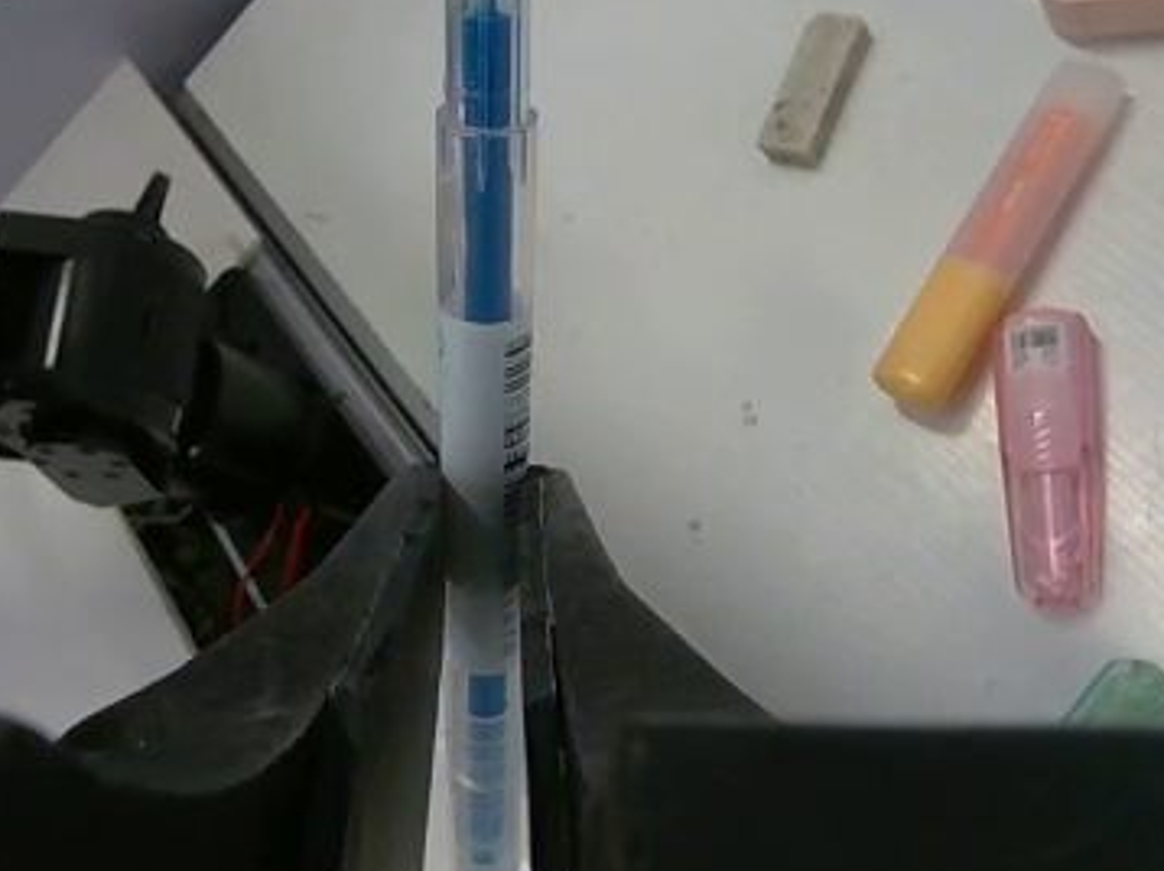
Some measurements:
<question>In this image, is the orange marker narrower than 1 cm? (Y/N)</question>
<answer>N.</answer>
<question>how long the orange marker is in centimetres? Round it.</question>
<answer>Around 12 cm.</answer>
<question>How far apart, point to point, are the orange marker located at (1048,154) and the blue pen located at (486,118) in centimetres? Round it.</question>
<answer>Around 30 cm.</answer>
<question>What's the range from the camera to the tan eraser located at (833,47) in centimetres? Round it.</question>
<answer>Around 44 cm.</answer>
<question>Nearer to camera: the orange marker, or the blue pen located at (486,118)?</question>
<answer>The blue pen.</answer>
